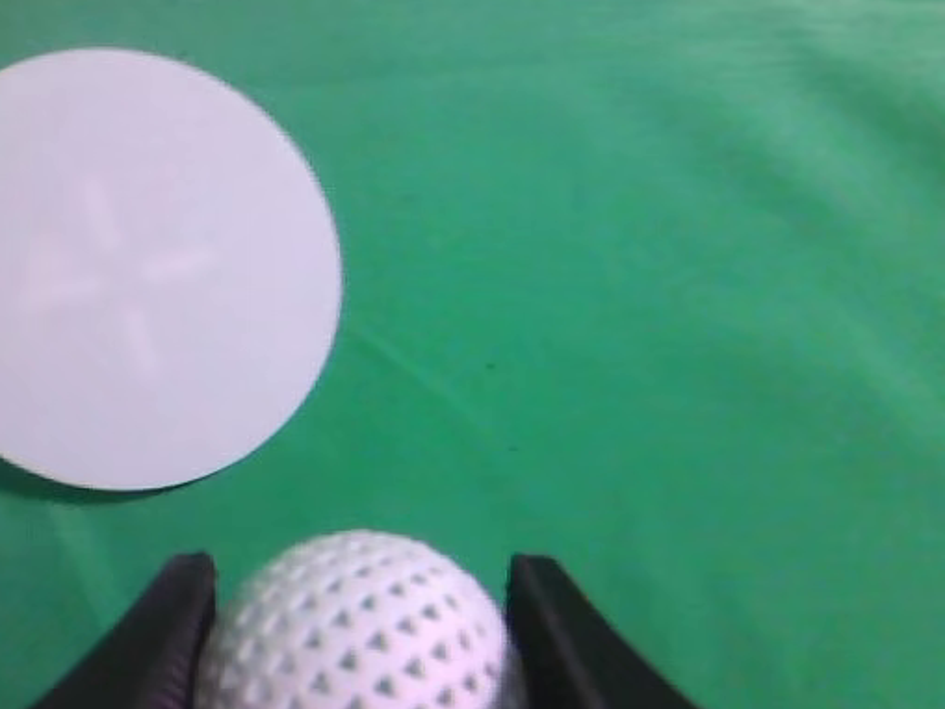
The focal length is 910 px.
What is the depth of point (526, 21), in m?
0.242
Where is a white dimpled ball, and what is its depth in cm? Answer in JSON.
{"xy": [361, 696], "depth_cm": 9.5}
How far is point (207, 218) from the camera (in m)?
0.246
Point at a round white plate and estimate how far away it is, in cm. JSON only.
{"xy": [112, 266], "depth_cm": 24.8}
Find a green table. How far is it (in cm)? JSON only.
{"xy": [648, 310], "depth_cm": 24.9}
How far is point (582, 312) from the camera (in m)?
0.250
